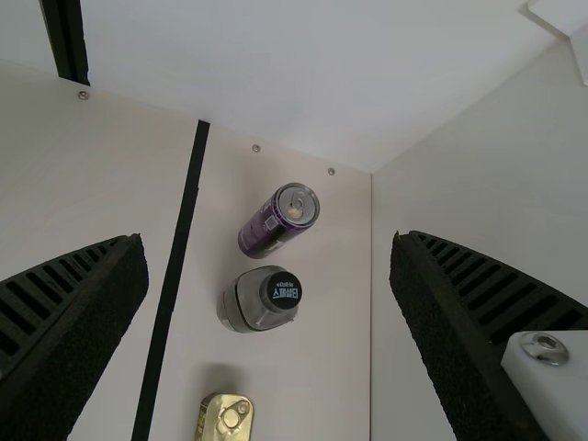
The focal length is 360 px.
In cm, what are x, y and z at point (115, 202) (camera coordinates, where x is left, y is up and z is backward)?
(23.6, 2.3, -47.2)

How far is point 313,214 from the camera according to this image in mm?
413

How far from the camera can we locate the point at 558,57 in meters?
0.381

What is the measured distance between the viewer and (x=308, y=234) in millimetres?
577

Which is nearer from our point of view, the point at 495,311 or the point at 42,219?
the point at 495,311

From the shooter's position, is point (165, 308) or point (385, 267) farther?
point (385, 267)

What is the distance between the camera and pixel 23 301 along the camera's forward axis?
3.10 inches

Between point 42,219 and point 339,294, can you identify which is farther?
point 339,294

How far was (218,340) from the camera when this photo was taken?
469 millimetres

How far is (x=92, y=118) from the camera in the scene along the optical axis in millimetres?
496

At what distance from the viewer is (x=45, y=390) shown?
0.211 ft

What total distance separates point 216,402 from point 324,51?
42.7 cm

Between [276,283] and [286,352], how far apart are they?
193mm

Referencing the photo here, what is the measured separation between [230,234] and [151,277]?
0.399 feet

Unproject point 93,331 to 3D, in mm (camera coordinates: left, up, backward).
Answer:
(46, -25, -81)

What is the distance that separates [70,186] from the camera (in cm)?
45.6

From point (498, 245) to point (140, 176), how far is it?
45.8 cm

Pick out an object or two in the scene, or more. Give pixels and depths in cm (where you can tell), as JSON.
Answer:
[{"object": "black screw cap", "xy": [283, 290], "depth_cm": 35.3}, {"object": "side wall", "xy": [477, 201], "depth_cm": 43.7}, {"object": "SPAM tin", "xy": [225, 418], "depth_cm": 40.2}, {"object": "back wall", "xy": [239, 64], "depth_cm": 45.8}, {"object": "purple drink can", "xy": [266, 230], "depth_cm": 43.2}, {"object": "clear-shouldered bottle", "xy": [243, 308]}]
